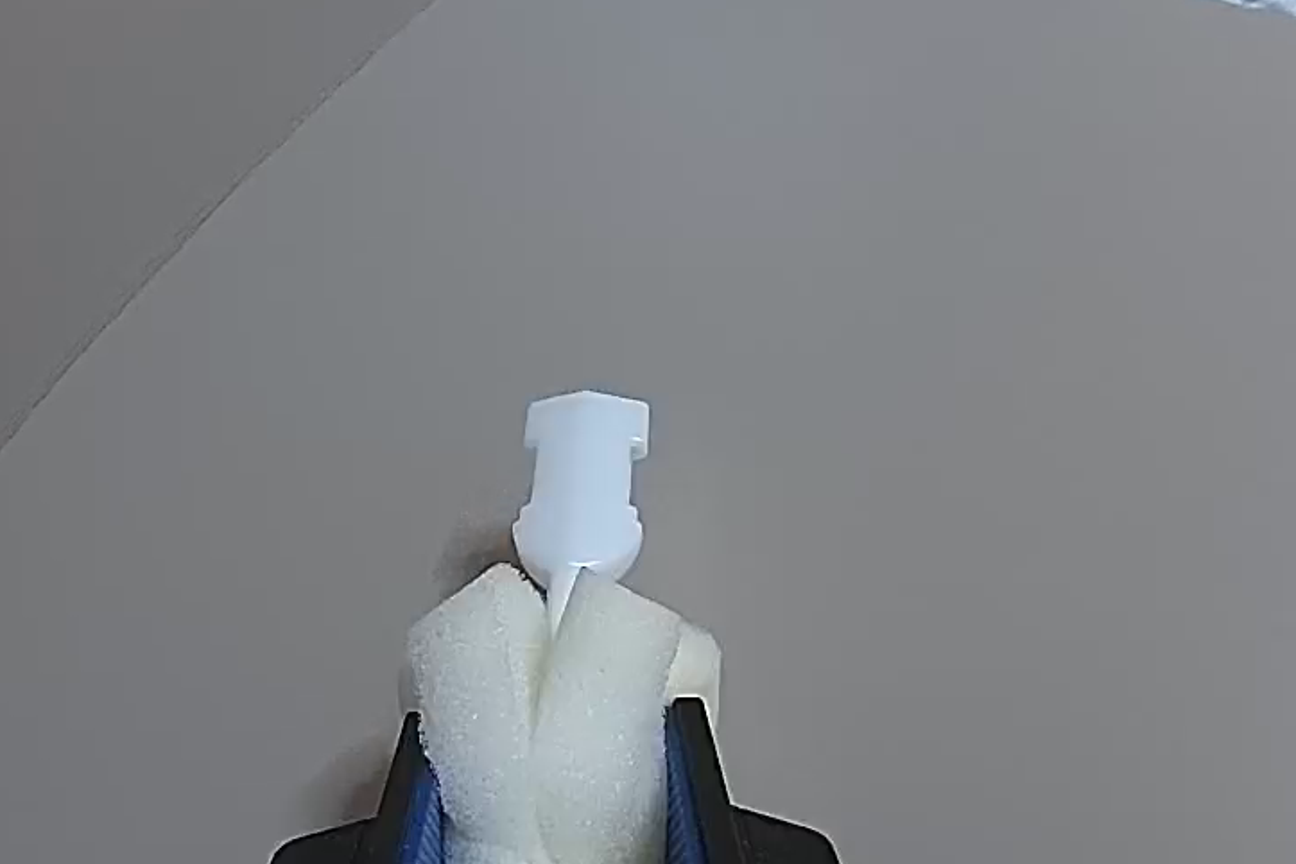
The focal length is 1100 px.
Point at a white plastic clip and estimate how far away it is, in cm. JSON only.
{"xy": [587, 484], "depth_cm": 15.3}
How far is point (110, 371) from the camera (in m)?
0.277
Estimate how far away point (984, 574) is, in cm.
14.7
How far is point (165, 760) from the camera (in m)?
0.194
